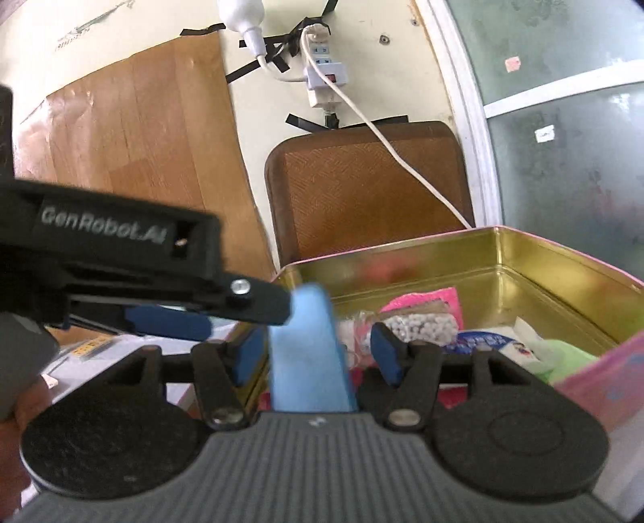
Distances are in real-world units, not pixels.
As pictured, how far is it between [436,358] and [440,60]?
60.0cm

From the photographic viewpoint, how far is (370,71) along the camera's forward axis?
474 mm

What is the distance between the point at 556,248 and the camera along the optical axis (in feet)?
0.717

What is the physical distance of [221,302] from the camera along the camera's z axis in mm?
92

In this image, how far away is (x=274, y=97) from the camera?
47.3 cm

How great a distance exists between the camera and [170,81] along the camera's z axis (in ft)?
1.430

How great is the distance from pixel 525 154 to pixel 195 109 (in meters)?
0.556

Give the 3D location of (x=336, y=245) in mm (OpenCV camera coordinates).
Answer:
(37, -22, 508)

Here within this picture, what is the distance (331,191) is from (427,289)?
0.224 m

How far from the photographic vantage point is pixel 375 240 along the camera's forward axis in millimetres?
511

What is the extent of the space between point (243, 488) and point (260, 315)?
0.067 m

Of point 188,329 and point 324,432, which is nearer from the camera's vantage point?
point 324,432

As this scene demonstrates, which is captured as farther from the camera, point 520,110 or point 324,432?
point 520,110

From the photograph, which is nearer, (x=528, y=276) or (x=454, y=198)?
(x=528, y=276)

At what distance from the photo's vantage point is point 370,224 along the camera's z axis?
19.81 inches

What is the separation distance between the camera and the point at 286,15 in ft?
1.437

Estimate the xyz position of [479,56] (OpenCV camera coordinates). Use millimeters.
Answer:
(282, -345, 366)

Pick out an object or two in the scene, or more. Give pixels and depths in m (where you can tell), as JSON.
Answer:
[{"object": "blue case", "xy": [308, 350]}, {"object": "tin", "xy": [403, 262], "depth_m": 0.382}]
